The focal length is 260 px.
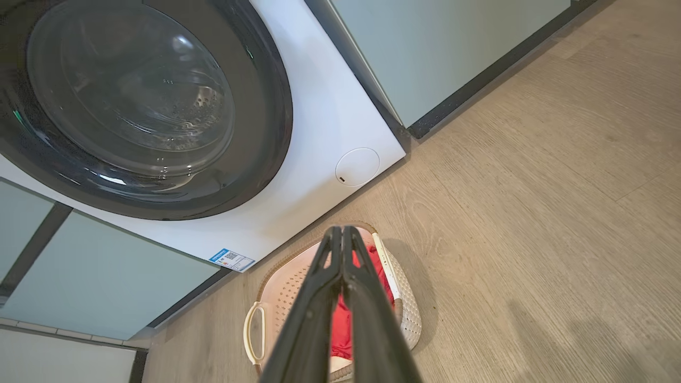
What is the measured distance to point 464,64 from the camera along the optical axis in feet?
1.808

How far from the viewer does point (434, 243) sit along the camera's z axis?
0.528 m

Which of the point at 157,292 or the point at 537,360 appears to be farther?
the point at 157,292

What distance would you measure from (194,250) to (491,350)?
0.689 m

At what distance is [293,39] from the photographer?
426 mm

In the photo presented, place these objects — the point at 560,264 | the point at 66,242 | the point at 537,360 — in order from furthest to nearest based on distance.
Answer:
the point at 66,242 > the point at 560,264 > the point at 537,360

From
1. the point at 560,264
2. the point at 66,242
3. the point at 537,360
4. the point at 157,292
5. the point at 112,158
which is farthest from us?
the point at 157,292

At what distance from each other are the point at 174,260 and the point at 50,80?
1.617ft

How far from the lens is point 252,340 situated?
499 millimetres

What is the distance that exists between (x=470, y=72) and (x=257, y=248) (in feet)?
2.293

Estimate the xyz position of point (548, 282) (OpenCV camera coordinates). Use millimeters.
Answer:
(321, 140, 387)

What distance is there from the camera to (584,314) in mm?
345

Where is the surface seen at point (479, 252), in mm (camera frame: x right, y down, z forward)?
(256, 112, 470)

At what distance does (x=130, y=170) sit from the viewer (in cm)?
50.7

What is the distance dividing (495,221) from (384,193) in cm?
26.1

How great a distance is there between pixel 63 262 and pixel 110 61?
54.4cm

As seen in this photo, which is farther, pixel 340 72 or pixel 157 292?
pixel 157 292

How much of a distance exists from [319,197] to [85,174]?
0.470 metres

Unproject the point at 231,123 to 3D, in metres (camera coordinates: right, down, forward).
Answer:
(-0.199, -0.126, 0.489)

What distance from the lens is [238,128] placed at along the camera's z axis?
484mm

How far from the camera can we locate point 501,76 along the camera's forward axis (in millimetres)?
642

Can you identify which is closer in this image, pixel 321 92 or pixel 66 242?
pixel 321 92

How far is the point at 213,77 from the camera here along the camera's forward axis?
17.21 inches
